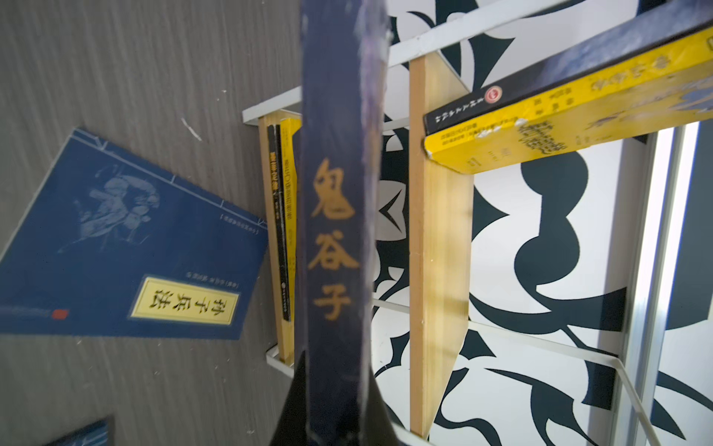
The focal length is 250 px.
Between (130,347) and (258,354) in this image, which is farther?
(258,354)

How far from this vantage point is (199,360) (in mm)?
256

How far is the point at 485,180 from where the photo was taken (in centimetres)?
43.9

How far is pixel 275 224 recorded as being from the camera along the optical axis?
0.284 metres

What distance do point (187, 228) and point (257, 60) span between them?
0.655ft

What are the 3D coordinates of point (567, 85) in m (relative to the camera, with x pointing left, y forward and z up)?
(-0.112, 0.124, 0.065)

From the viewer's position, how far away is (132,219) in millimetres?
203

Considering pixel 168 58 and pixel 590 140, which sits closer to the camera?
pixel 590 140

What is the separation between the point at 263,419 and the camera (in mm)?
324

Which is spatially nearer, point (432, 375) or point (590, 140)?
point (590, 140)

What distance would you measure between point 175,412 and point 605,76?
0.387m

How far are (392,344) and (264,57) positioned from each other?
0.557 meters

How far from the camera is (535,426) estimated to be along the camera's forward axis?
1.490 ft

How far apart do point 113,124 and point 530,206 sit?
0.533m

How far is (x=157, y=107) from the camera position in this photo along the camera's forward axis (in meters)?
0.220

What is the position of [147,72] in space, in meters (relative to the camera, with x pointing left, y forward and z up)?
(0.167, 0.213, 0.121)

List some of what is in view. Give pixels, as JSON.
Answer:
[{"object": "held book", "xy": [339, 232]}]

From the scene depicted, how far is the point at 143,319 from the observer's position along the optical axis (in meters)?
0.209
